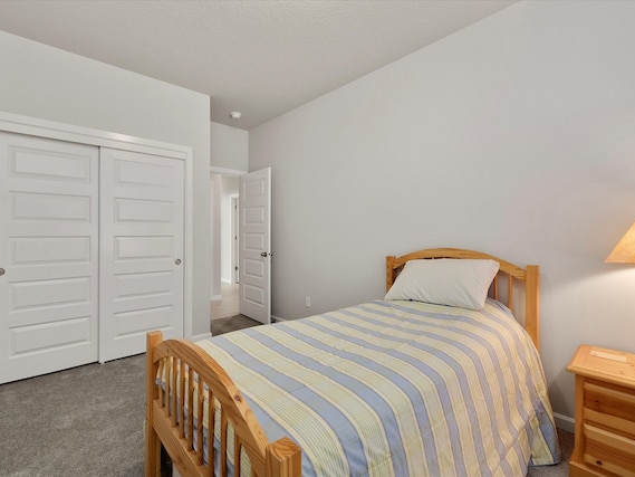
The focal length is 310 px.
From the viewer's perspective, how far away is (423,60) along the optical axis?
104 inches

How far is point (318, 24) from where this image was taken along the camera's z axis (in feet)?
7.40

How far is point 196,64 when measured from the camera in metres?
2.75

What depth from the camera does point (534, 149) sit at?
2.11 meters

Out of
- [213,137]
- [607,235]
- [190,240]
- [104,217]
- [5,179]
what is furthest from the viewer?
[213,137]

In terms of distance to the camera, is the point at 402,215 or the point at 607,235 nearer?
the point at 607,235

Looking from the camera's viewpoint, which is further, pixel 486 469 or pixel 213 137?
pixel 213 137

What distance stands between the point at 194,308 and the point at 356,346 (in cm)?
243

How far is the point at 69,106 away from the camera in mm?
2558

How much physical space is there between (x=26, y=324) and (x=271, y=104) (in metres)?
3.14

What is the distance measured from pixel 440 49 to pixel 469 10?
0.35 meters

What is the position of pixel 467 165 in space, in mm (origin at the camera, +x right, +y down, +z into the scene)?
(1116, -545, 2404)

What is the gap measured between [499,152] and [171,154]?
2919 mm

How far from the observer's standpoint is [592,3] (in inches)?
74.4

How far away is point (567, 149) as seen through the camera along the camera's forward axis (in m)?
1.99

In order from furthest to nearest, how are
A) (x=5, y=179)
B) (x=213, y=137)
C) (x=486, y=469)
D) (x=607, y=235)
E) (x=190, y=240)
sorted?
(x=213, y=137) > (x=190, y=240) > (x=5, y=179) > (x=607, y=235) > (x=486, y=469)

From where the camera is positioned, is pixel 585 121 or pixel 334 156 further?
pixel 334 156

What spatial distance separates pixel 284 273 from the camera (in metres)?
4.03

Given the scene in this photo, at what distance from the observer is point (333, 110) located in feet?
11.0

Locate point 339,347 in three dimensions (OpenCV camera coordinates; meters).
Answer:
(0.10, 0.51, 1.48)

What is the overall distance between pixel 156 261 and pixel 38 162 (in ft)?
4.09

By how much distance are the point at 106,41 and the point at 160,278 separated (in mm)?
2091

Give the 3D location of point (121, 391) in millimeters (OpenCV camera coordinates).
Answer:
(-1486, 1153, 2294)
